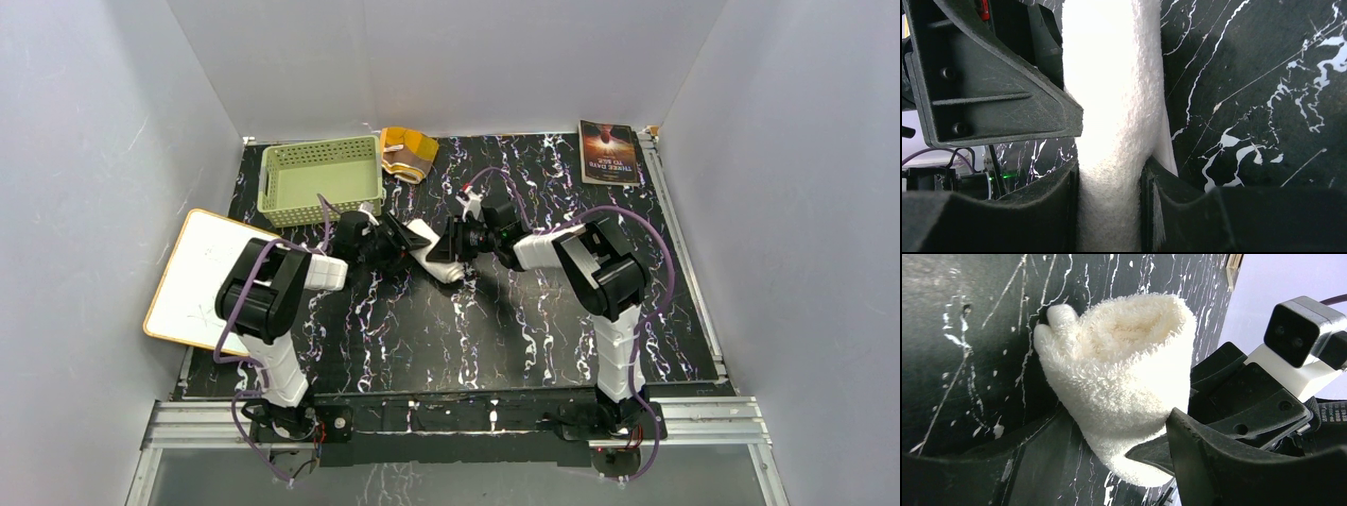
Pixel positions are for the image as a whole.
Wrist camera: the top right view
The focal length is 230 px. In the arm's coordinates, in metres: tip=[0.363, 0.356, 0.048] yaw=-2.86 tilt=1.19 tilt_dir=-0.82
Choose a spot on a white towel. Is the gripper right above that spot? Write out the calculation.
White towel: at (1111, 105)
Where the gripper would land: (1142, 154)
Error right in the image ≈ 0.034 m (measured parallel to the ground, though from here the point appears left of the landing spot)
Error up in the image ≈ 0.024 m
Image right, in the arm's axes = (cos(yaw), sin(yaw)) = (cos(-2.86), sin(-2.86)) = (-0.961, -0.278)
Image up, in the arm's axes = (-sin(yaw), cos(yaw)) = (0.278, -0.961)
Move = error right * image right + error up * image up = 0.034 * (-0.961, -0.278) + 0.024 * (0.278, -0.961) = (-0.026, -0.033) m
New position = tip + move = (0.363, 0.356) + (-0.026, -0.033) = (0.337, 0.323) m
Length of the move = sqrt((-0.026)^2 + (-0.033)^2) = 0.042 m
Lined up (within 0.02 m)? 0.042 >= 0.02, so no
